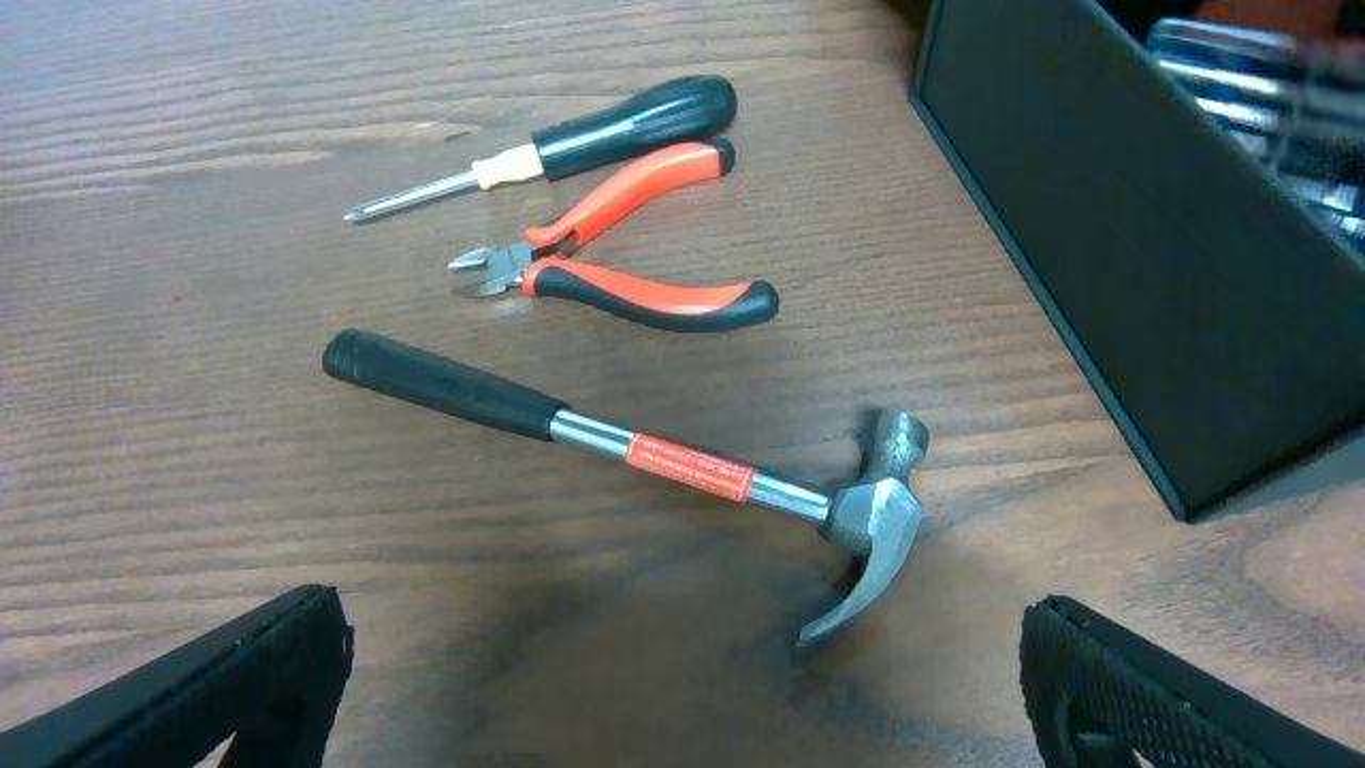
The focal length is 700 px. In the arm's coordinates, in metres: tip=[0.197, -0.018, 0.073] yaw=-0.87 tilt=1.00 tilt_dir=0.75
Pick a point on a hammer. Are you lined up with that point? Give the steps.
Hammer: pixel (864, 519)
Spot straight below the gripper: (710, 701)
Error right in the picture ~ 0.040 m
Error up in the picture ~ 0.040 m
Picture right, in the arm's axes = (cos(yaw), sin(yaw)) = (cos(-0.87), sin(-0.87)) = (0.645, -0.764)
Picture up, in the arm's axes = (-sin(yaw), cos(yaw)) = (0.764, 0.645)
Move = error right * picture right + error up * picture up = 0.040 * (0.645, -0.764) + 0.040 * (0.764, 0.645) = (0.056, -0.005) m
Goal = tip + move = (0.197, -0.018) + (0.056, -0.005) = (0.253, -0.023) m
Distance to move = sqrt(0.056**2 + (-0.005)**2) = 0.056 m
Lined up (within 0.02 m)? 0.056 >= 0.02, so no
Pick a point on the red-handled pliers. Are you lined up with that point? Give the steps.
Red-handled pliers: pixel (527, 265)
Spot straight below the gripper: (710, 701)
Error right in the picture ~ -0.058 m
Error up in the picture ~ 0.131 m
Picture right, in the arm's axes = (cos(yaw), sin(yaw)) = (cos(-0.87), sin(-0.87)) = (0.645, -0.764)
Picture up, in the arm's axes = (-sin(yaw), cos(yaw)) = (0.764, 0.645)
Move = error right * picture right + error up * picture up = -0.058 * (0.645, -0.764) + 0.131 * (0.764, 0.645) = (0.063, 0.129) m
Goal = tip + move = (0.197, -0.018) + (0.063, 0.129) = (0.260, 0.111) m
Distance to move = sqrt(0.063**2 + 0.129**2) = 0.144 m
Lined up (within 0.02 m)? 0.144 >= 0.02, so no
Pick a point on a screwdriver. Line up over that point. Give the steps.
Screwdriver: pixel (679, 109)
Spot straight below the gripper: (710, 701)
Error right in the picture ~ -0.008 m
Error up in the picture ~ 0.194 m
Picture right, in the arm's axes = (cos(yaw), sin(yaw)) = (cos(-0.87), sin(-0.87)) = (0.645, -0.764)
Picture up, in the arm's axes = (-sin(yaw), cos(yaw)) = (0.764, 0.645)
Move = error right * picture right + error up * picture up = -0.008 * (0.645, -0.764) + 0.194 * (0.764, 0.645) = (0.143, 0.131) m
Goal = tip + move = (0.197, -0.018) + (0.143, 0.131) = (0.340, 0.113) m
Distance to move = sqrt(0.143**2 + 0.131**2) = 0.194 m
Lined up already (within 0.02 m)? 0.194 >= 0.02, so no
